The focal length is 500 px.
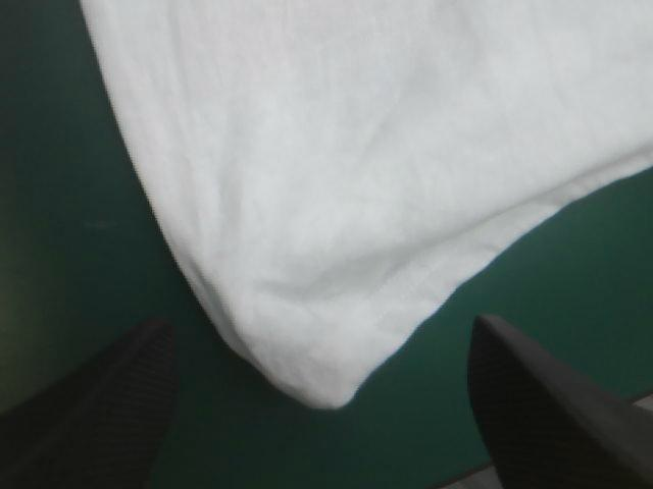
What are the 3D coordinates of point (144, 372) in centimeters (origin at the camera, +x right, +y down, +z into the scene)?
(-3.5, 3.0, 10.0)

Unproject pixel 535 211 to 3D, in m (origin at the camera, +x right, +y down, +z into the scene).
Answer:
(0.080, -0.003, 0.192)

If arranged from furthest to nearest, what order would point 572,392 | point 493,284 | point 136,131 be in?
1. point 493,284
2. point 136,131
3. point 572,392

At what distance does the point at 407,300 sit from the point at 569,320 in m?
0.071

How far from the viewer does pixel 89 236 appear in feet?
0.508

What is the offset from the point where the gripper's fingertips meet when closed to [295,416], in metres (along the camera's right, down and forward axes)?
(-0.011, 0.037, 0.055)

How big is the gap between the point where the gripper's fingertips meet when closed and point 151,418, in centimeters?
4.1

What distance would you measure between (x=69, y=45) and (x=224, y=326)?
96mm

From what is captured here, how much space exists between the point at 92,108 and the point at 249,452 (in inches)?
4.82

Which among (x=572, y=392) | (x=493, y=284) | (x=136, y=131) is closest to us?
(x=572, y=392)

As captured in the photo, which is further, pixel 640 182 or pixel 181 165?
pixel 640 182

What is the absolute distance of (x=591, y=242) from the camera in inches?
7.82

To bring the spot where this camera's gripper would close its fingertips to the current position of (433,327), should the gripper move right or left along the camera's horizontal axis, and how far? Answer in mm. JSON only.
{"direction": "right", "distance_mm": 39}

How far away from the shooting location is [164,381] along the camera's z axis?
111 millimetres

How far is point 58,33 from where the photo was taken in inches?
5.86

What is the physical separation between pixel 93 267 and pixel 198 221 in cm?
3.5

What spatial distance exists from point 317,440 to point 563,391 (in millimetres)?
114

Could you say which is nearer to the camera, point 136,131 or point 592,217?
point 136,131

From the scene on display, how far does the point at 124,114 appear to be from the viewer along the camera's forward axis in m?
0.151

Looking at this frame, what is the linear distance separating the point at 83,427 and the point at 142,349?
0.022 meters

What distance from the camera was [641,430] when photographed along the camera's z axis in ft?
0.238

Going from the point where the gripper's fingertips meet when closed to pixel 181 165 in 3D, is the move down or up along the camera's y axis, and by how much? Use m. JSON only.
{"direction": "up", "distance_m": 0.048}

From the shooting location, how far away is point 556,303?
19.7 cm

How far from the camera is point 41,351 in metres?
0.154

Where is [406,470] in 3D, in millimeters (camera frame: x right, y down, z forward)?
(31, 92, 187)

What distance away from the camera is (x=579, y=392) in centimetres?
8.3
